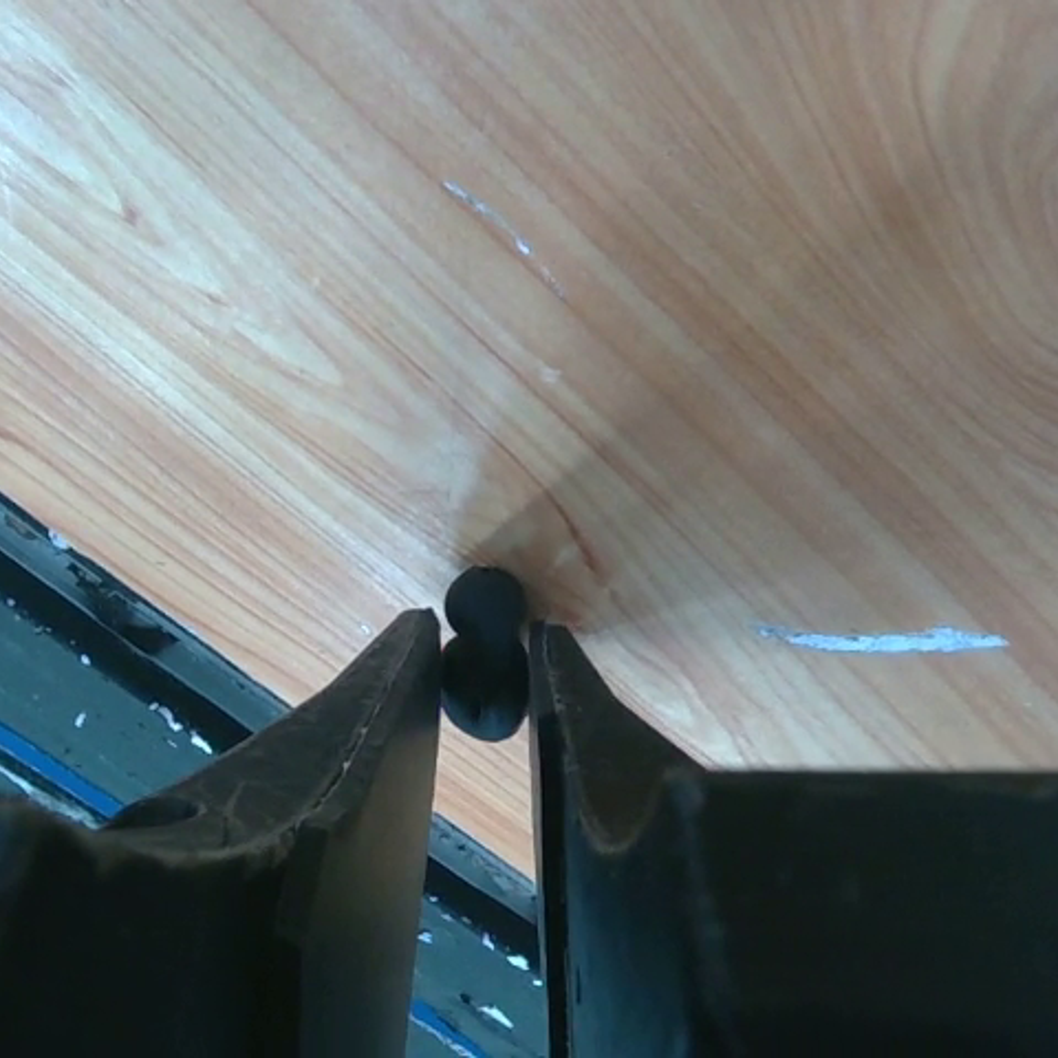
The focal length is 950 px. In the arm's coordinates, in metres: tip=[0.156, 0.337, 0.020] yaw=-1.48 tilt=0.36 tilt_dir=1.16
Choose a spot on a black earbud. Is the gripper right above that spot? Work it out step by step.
Black earbud: pixel (486, 600)
Where the gripper would land: (481, 637)
Error right in the picture ≈ 0.000 m
Error up in the picture ≈ 0.005 m
Picture right, in the arm's axes = (cos(yaw), sin(yaw)) = (cos(-1.48), sin(-1.48)) = (0.091, -0.996)
Picture up, in the arm's axes = (-sin(yaw), cos(yaw)) = (0.996, 0.091)
Move = error right × picture right + error up × picture up = 0.000 × (0.091, -0.996) + 0.005 × (0.996, 0.091) = (0.005, 0.000) m
Goal = tip + move = (0.156, 0.337) + (0.005, 0.000) = (0.161, 0.337) m
Length of the move = √(0.005² + 0.000²) = 0.005 m
Lined up (within 0.02 m)? 0.005 < 0.02, so yes
